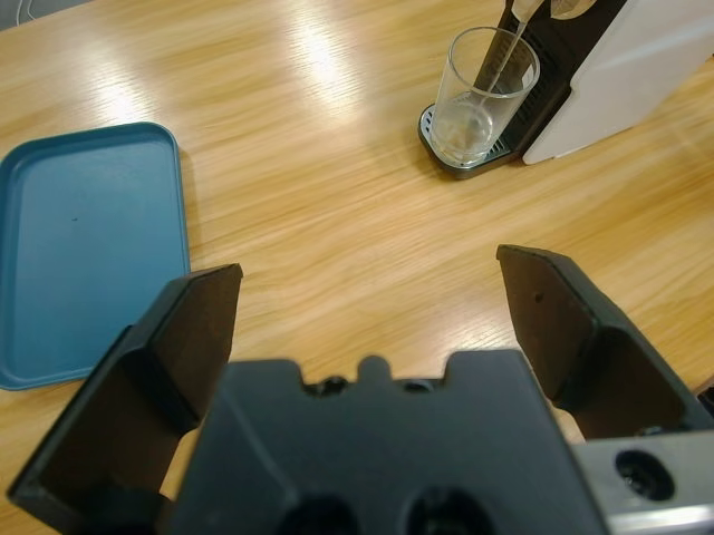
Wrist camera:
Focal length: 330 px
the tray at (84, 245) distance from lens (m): 0.295
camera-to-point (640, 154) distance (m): 0.378
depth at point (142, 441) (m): 0.075
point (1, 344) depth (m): 0.265
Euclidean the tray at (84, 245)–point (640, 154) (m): 0.590
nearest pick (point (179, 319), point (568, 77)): point (179, 319)
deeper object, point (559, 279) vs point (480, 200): point (480, 200)
